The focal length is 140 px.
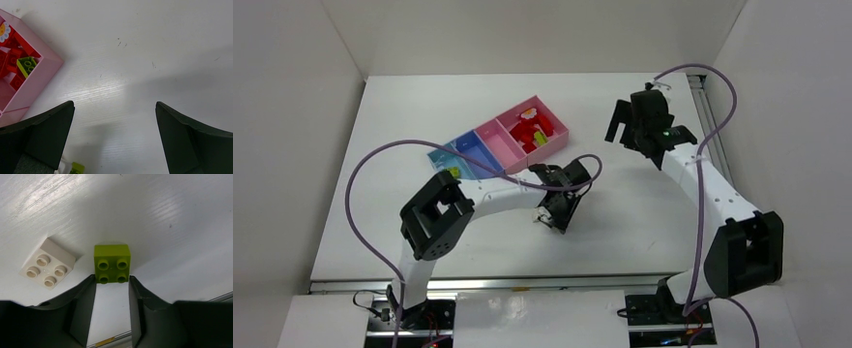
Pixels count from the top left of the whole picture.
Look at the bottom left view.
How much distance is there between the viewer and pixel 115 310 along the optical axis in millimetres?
195

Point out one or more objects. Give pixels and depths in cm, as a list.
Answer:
- cream lego (47,266): 12.2 cm
- lime green lego (112,259): 12.5 cm

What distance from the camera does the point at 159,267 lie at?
15.8 centimetres

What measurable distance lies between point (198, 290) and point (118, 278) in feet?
0.388

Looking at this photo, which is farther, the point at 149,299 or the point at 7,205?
the point at 7,205

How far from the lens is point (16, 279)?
150mm

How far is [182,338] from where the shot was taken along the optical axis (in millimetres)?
30

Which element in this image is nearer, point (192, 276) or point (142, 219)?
point (142, 219)

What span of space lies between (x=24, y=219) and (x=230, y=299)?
0.898ft

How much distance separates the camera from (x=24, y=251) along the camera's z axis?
13.2 cm

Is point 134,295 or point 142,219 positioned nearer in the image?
point 134,295

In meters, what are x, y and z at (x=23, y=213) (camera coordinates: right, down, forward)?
(-0.074, -0.039, 0.113)

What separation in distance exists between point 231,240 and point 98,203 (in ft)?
0.458

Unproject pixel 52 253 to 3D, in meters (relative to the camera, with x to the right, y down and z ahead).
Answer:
(-0.054, -0.007, 0.120)

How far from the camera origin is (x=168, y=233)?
135 millimetres

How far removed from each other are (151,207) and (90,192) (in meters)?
0.051

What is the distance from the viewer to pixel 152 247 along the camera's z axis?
14.3 centimetres

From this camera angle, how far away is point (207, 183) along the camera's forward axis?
0.112m
